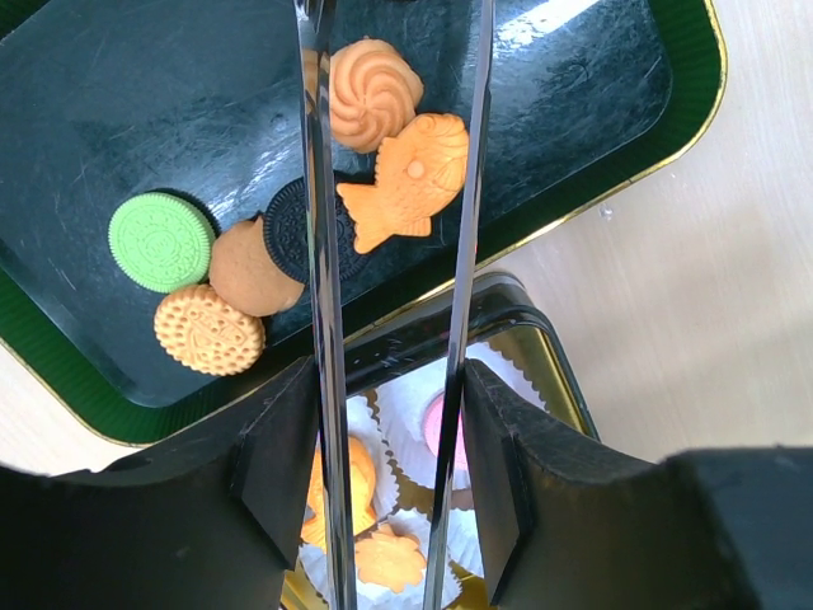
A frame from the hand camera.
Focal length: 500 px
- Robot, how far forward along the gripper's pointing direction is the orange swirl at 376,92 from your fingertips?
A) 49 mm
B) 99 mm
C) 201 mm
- B) 99 mm
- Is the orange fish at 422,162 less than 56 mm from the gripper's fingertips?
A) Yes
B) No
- B) No
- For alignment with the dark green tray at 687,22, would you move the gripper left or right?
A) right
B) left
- A) right
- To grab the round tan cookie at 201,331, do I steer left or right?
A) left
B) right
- A) left
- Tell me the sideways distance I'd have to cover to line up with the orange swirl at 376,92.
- 6 mm to the left.
